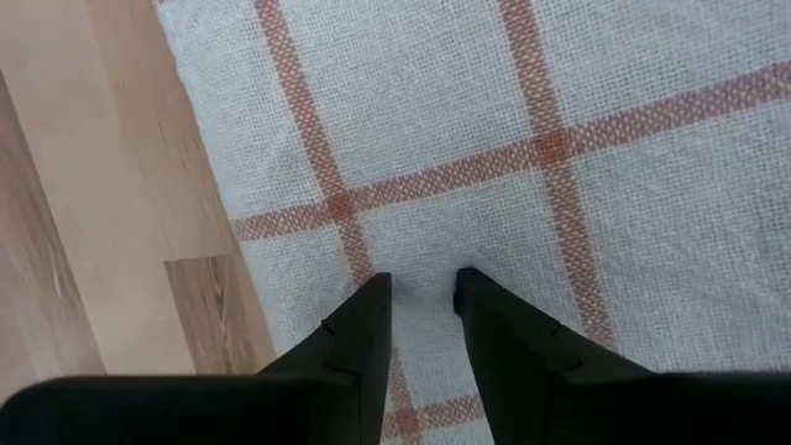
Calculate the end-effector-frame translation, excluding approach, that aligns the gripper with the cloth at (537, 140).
right by 2.3 centimetres, up by 4.1 centimetres

